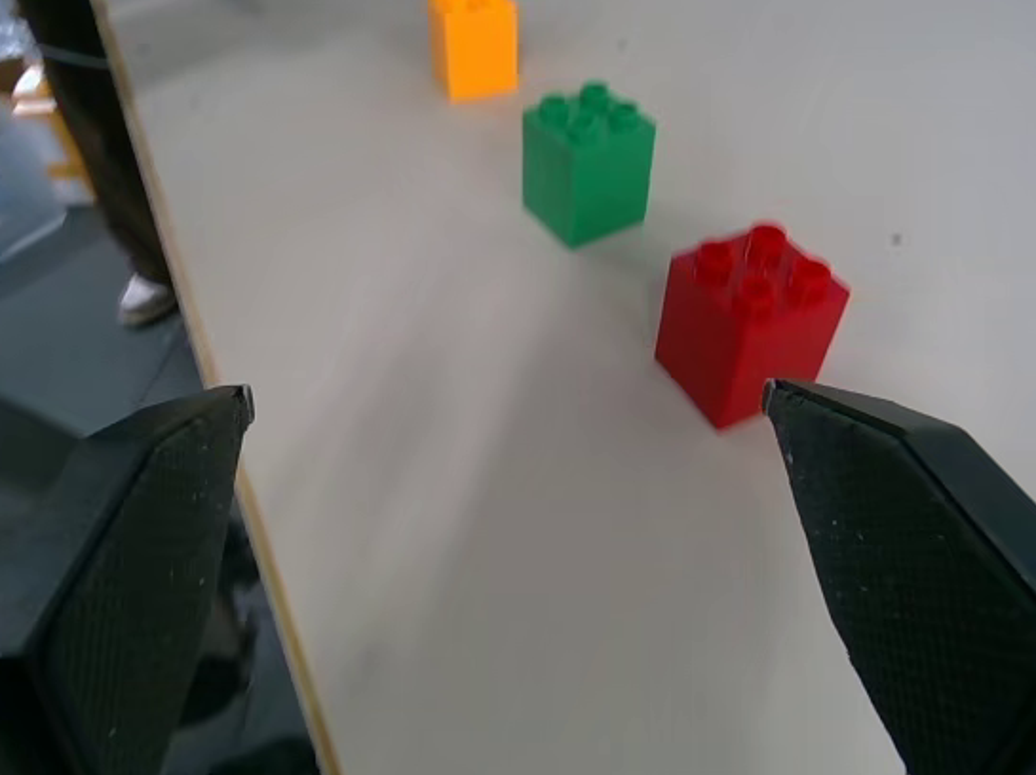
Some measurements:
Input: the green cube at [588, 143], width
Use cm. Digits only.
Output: 4.1
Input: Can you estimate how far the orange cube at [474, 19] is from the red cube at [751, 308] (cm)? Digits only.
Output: 18.8
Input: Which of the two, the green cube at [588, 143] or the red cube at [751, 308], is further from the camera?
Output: green cube
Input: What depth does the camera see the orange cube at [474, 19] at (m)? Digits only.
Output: 0.299
